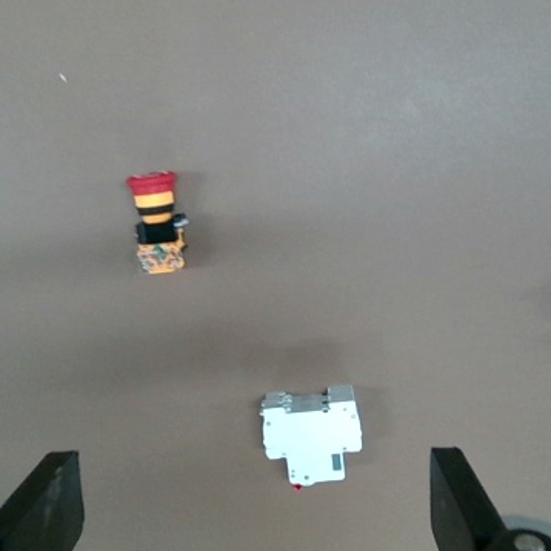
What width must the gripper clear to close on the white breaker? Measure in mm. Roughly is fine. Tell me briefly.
The white breaker: about 77 millimetres.
